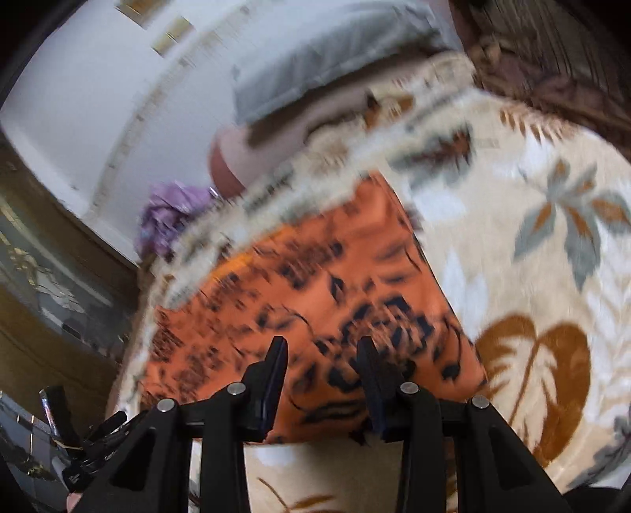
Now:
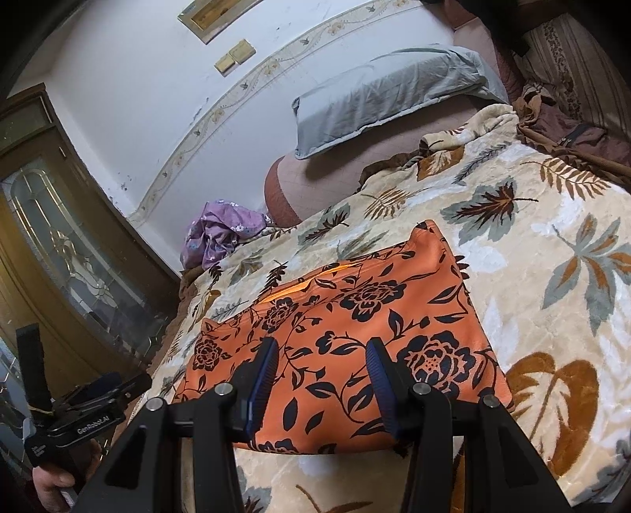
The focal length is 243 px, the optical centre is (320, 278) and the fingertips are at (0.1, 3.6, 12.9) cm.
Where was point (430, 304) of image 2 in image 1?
[376, 265]
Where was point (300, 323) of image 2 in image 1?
[240, 299]
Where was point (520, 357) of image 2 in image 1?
[491, 321]
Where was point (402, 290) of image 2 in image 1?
[344, 251]
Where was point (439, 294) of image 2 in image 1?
[386, 251]
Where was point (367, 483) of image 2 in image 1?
[327, 474]
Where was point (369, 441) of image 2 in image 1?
[324, 429]
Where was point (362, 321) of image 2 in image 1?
[300, 290]
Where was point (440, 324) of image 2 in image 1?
[388, 287]
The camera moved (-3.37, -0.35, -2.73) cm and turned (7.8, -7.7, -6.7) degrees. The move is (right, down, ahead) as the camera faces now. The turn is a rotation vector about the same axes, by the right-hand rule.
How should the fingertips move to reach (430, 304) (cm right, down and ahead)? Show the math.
Match in image 1: (376, 265)
Lens distortion: too large to triangulate
Depth by eye ≈ 20.6 cm
Right of the camera ≈ 10.1 cm
Down from the camera ≈ 2.5 cm
From the fingertips = (right, down, depth) − fingertips = (10.1, 2.5, 20.6) − (0.1, 3.6, 12.9) = (10.0, -1.1, 7.7) cm
If I closed now, would that point be between the fingertips? no
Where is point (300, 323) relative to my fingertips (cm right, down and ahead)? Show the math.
Match in image 1: (240, 299)
Lens distortion: too large to triangulate
Depth by eye ≈ 30.3 cm
Right of the camera = (x − centre x) × depth ÷ focal length = (300 − 320) × 30.3 ÷ 243 = -2.5 cm
Down from the camera = (y − centre y) × depth ÷ focal length = (323 − 278) × 30.3 ÷ 243 = 5.6 cm
From the fingertips = (right, down, depth) − fingertips = (-2.5, 5.6, 30.3) − (0.1, 3.6, 12.9) = (-2.6, 2.0, 17.4) cm
If I closed now, would that point be between the fingertips? no
